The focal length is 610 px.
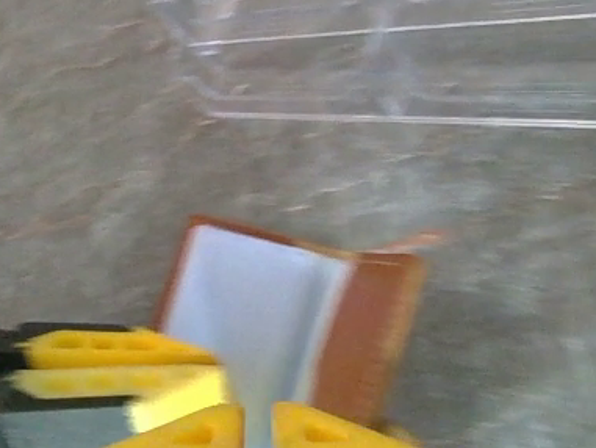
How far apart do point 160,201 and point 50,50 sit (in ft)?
0.534

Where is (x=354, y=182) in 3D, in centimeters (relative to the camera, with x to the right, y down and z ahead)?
(2.2, -1.6, 23.9)

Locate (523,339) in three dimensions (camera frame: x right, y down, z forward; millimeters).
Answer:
(69, 35, 194)

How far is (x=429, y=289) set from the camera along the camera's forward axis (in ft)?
0.700

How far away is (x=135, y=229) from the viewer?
299mm

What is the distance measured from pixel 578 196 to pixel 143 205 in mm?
194

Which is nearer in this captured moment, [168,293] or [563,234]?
[563,234]

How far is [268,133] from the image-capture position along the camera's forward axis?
0.268m

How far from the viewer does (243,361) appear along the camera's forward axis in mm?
239

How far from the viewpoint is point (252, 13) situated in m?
0.289

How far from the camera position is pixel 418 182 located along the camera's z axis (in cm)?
22.5

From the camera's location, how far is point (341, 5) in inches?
10.26

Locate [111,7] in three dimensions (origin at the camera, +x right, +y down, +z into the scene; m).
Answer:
(-0.112, -0.131, 0.357)

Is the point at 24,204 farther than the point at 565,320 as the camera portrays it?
Yes

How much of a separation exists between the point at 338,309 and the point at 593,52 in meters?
0.120

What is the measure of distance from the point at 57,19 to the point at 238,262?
0.242 metres

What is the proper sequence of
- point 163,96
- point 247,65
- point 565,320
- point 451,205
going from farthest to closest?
point 163,96, point 247,65, point 451,205, point 565,320

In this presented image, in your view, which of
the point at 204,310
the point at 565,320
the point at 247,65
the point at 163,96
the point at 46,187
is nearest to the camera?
the point at 565,320

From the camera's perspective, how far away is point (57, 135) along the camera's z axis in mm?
356

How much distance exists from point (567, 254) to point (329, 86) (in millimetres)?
114

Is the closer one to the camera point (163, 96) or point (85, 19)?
point (163, 96)

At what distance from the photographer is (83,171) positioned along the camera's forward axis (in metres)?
0.332

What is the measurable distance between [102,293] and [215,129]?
0.327 feet
